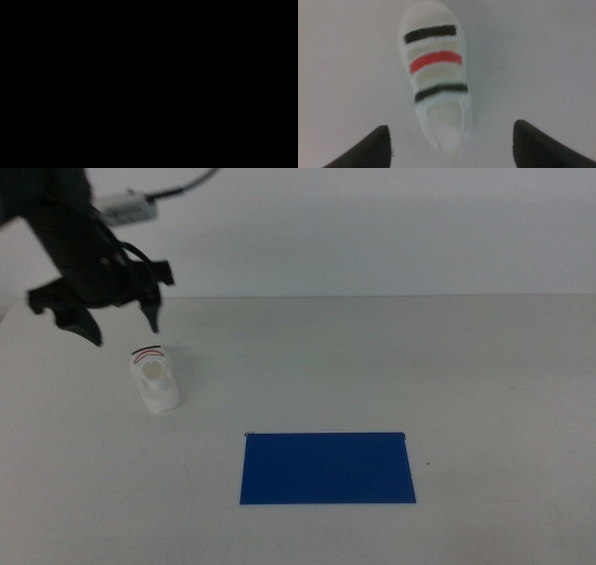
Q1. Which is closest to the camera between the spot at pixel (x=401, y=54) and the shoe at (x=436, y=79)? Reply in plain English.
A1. The shoe at (x=436, y=79) is in front.

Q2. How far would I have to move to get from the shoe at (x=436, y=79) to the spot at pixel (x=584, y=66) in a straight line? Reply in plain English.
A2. Close to 14.6 cm.

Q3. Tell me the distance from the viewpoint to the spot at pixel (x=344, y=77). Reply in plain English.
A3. I'd say 18.6 cm.

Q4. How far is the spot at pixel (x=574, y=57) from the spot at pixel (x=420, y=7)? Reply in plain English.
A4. About 14.8 cm apart.

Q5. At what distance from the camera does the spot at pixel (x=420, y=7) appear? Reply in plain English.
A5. Somewhere near 17.1 cm.

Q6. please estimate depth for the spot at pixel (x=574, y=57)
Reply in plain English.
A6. The spot at pixel (x=574, y=57) sits about 19.9 cm away.

